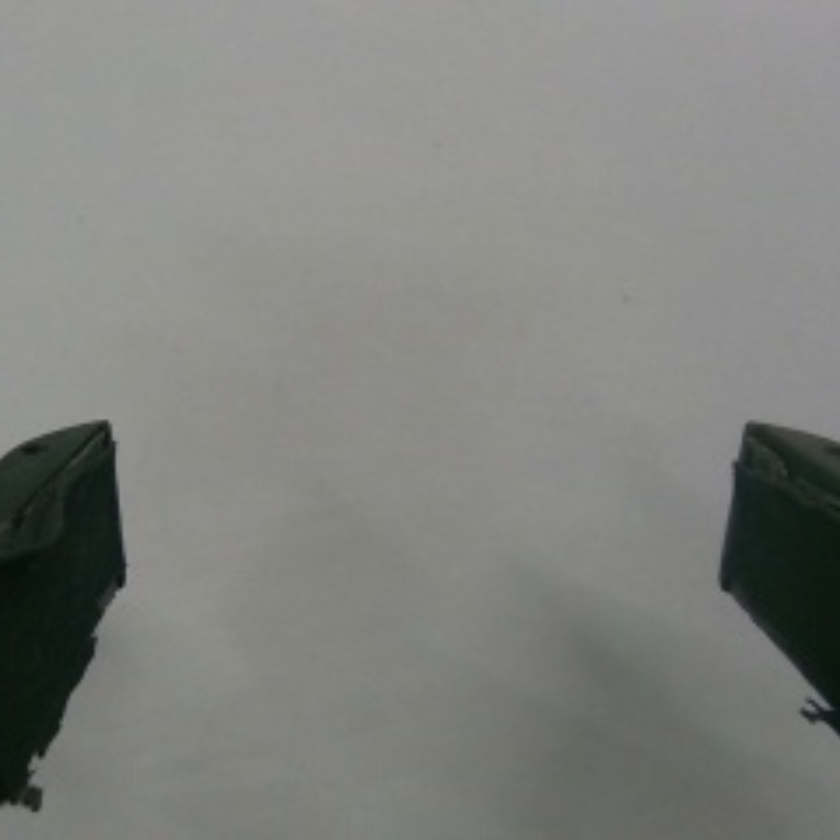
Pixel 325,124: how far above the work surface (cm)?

0.0

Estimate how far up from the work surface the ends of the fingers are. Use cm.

2.0

